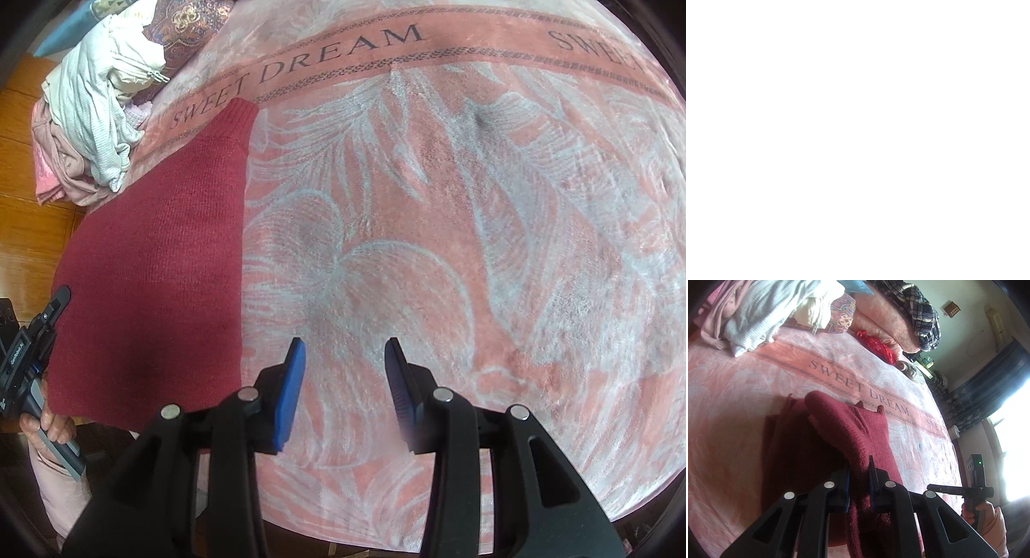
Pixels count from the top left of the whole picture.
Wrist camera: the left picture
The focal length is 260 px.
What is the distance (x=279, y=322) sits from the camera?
0.679 ft

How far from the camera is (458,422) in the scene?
64 millimetres

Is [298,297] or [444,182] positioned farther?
[298,297]

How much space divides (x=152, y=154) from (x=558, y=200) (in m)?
0.570

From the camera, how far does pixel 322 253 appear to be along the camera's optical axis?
19.8cm

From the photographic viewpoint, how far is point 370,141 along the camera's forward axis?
7.49 inches

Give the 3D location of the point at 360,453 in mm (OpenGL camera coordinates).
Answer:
(13, -134, -174)

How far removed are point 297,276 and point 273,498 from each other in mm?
235

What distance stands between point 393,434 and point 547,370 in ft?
0.391

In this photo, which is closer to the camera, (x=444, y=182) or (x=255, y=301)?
(x=444, y=182)

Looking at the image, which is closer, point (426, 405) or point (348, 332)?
point (426, 405)

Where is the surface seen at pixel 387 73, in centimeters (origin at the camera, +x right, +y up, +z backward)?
(4.1, 19.6, -18.9)

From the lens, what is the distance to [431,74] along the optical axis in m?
0.173

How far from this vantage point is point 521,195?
146 mm

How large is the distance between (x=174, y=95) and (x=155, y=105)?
13.4 cm

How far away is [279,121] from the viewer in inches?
8.87

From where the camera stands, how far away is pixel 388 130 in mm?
186

